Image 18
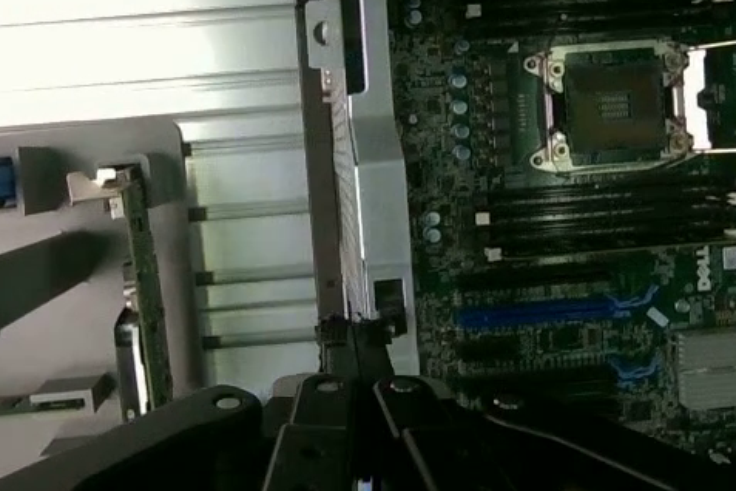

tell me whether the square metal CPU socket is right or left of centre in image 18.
right
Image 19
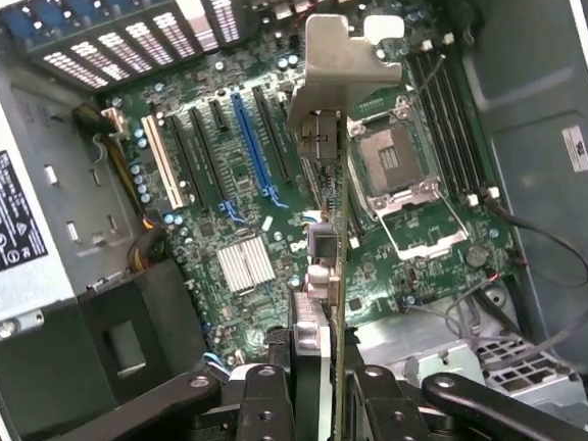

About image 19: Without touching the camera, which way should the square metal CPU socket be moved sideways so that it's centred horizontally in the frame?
left
